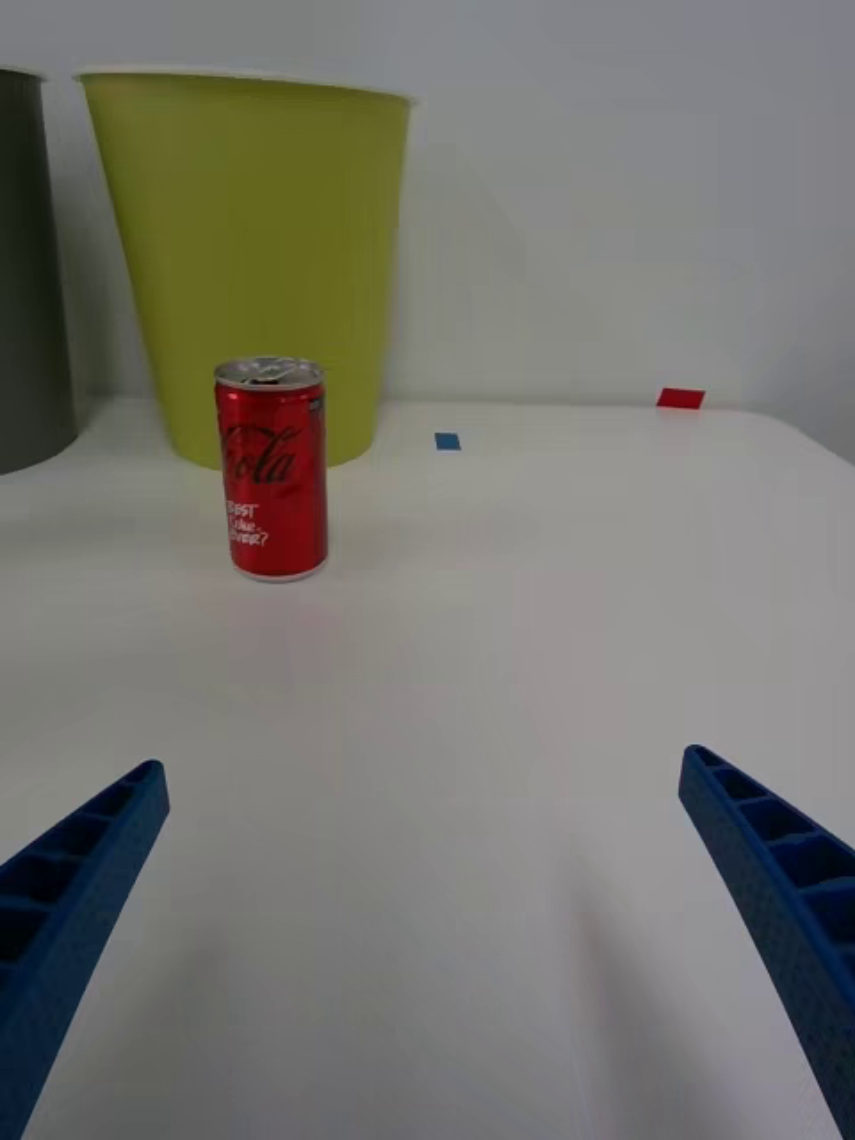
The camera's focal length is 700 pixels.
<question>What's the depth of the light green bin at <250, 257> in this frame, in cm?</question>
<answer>40.8 cm.</answer>
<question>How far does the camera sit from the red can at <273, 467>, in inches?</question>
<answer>13.0 in.</answer>
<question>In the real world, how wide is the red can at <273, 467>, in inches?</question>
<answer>2.0 in.</answer>
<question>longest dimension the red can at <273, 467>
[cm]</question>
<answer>11.0 cm.</answer>
